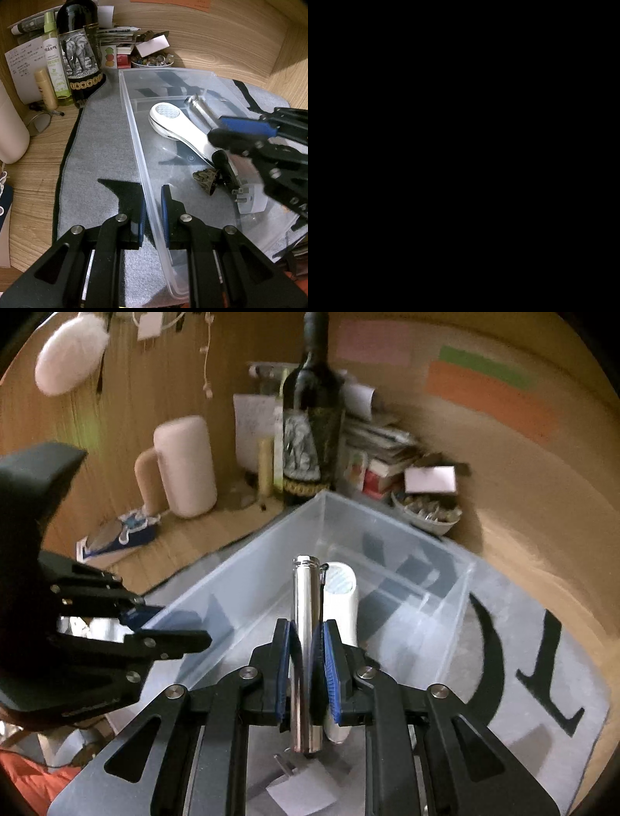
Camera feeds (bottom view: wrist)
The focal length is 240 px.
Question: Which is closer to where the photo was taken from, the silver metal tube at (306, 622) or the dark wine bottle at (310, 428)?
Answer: The silver metal tube is closer to the camera.

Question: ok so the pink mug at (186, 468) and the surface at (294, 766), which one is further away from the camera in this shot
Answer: The pink mug at (186, 468) is the more distant one.

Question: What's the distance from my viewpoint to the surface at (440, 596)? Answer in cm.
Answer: About 20.7 centimetres from the camera.

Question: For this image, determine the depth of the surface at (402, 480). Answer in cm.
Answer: About 31.1 centimetres.

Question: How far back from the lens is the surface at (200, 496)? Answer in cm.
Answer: About 32.6 centimetres from the camera.

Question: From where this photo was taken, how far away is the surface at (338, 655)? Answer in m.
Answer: Around 0.091 metres.

